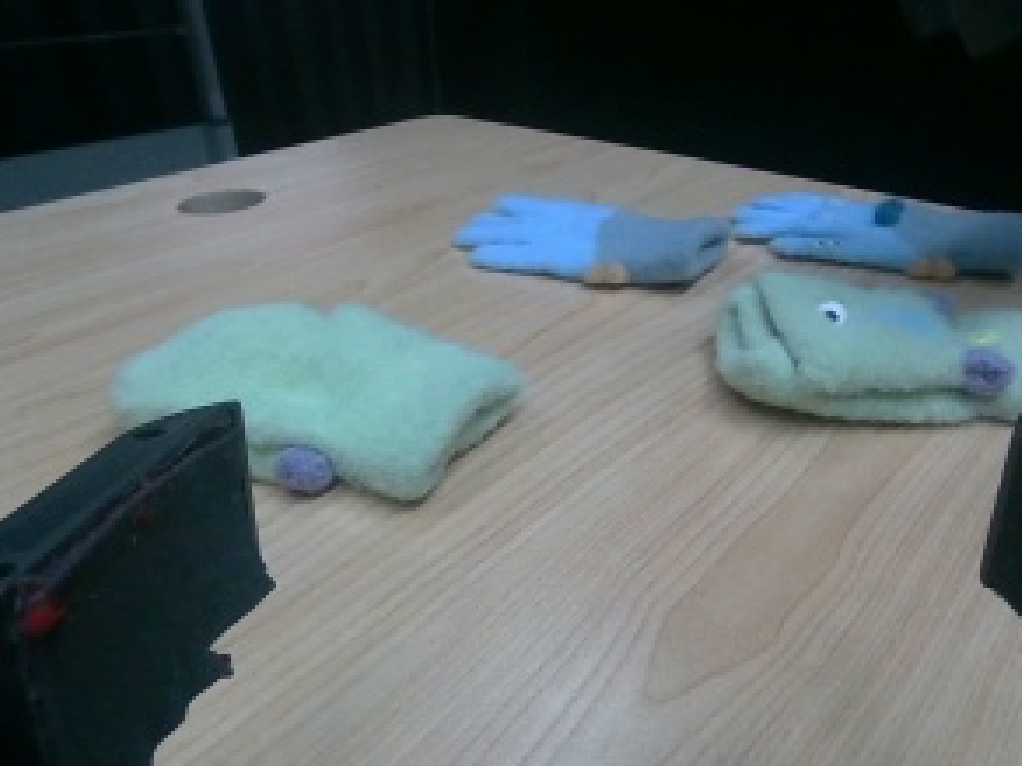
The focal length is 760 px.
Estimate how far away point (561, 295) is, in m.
0.323
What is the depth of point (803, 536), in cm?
19.5
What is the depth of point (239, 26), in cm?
158.1
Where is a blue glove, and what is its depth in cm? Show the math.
Pixel: (593, 243)
Opposite edges: (464, 228), (718, 260)
Size in the image = √((718 - 464)² + (260 - 228)²) = 256 px
Actual size ≈ 12.6 cm
Distance = focal length × actual size / size in the image = 760 × 12.6 / 256 = 37.4 cm
